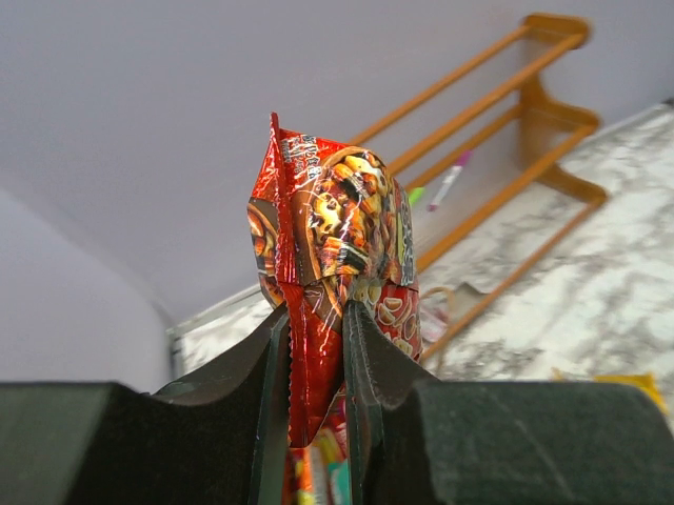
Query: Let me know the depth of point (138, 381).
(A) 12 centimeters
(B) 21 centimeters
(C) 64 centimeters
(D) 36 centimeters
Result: (C) 64 centimeters
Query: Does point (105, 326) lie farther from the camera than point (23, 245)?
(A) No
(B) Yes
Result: (B) Yes
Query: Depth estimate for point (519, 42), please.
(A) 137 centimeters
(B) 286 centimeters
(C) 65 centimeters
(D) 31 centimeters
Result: (C) 65 centimeters
